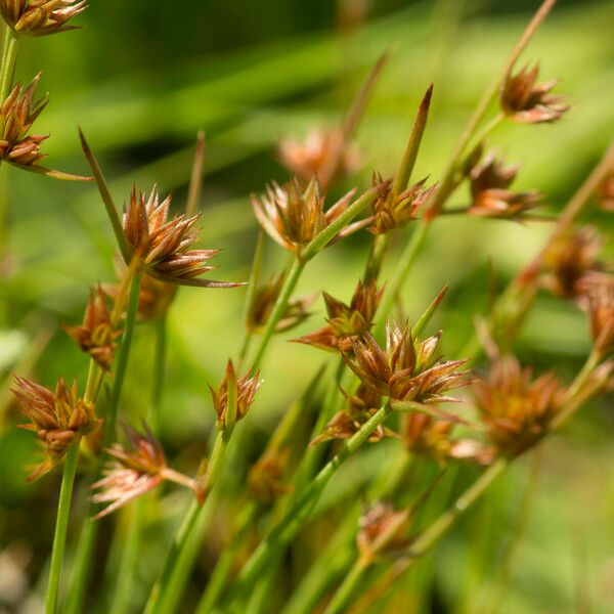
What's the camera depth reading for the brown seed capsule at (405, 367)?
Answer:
The z-distance from the camera to the brown seed capsule at (405, 367) is 8.7 cm.
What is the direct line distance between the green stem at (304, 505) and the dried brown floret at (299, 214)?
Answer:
The dried brown floret at (299, 214) lies at a distance from the green stem at (304, 505) of about 2.3 cm.
